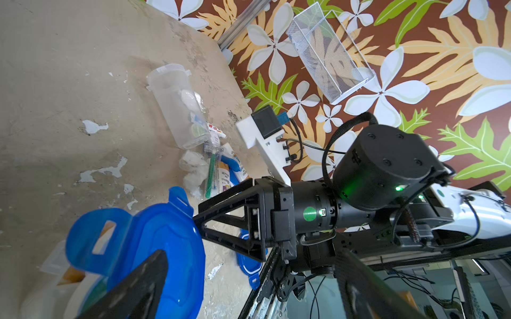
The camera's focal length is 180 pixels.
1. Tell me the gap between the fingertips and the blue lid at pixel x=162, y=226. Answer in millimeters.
83 mm
